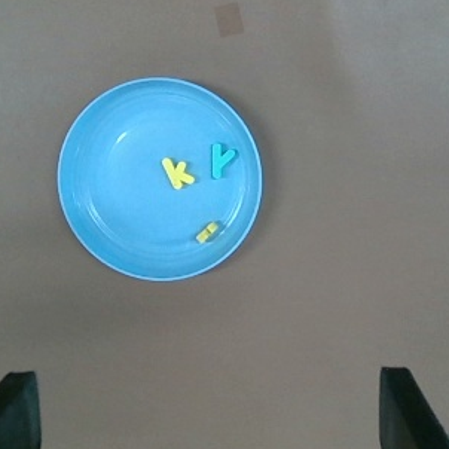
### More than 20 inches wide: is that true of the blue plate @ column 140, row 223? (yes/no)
no

